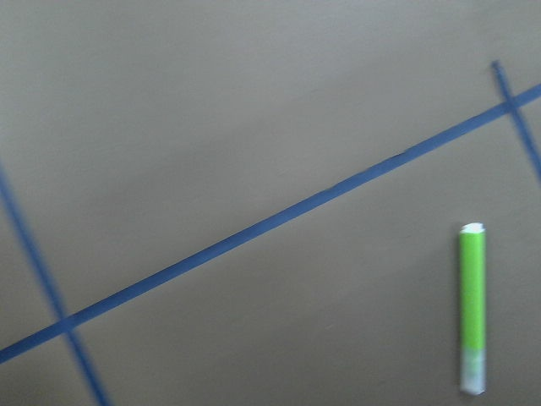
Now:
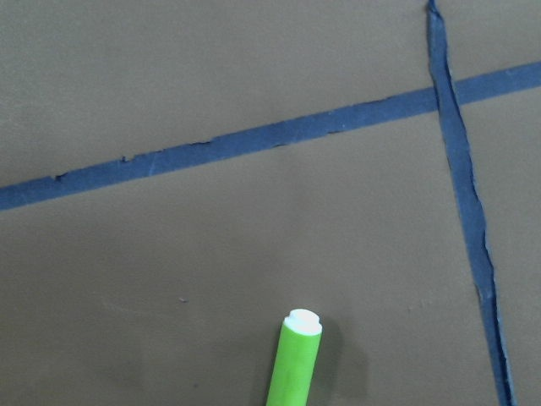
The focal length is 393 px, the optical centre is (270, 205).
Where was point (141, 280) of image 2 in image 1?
[381, 231]
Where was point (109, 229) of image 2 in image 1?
[359, 209]
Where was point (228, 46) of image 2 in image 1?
[400, 103]
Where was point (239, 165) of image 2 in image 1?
[418, 161]
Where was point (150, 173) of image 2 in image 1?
[374, 175]
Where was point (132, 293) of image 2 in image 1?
[377, 238]
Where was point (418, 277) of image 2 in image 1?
[518, 197]
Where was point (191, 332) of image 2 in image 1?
[412, 252]
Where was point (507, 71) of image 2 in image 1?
[536, 87]
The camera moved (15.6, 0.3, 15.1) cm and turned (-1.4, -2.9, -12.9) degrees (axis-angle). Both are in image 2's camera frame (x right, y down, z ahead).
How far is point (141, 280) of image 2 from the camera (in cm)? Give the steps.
Same point in image 1: (381, 231)
Lens distortion: small
Corrected for the turn = (381, 231) rotated by (1.4, 2.9, 12.9) degrees = (395, 248)
Parallax in x = 395 - 141 = 254 px
Pixels from centre = 395 - 270 = 125 px
Depth = (focal length * move right - pixels from centre * move ahead) / parallax = (393 * 15.6 - 125 * 15.1) / 254 = (6130.8 - 1887.5) / 254 = 4243.3 / 254 = 16.7 cm
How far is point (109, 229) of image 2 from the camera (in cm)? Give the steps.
Same point in image 1: (359, 209)
Lens distortion: small
Corrected for the turn = (359, 209) rotated by (1.4, 2.9, 12.9) degrees = (378, 222)
Parallax in x = 378 - 109 = 269 px
Pixels from centre = 378 - 270 = 108 px
Depth = (focal length * move right - pixels from centre * move ahead) / parallax = (393 * 15.6 - 108 * 15.1) / 269 = (6130.8 - 1630.8) / 269 = 4500 / 269 = 16.7 cm
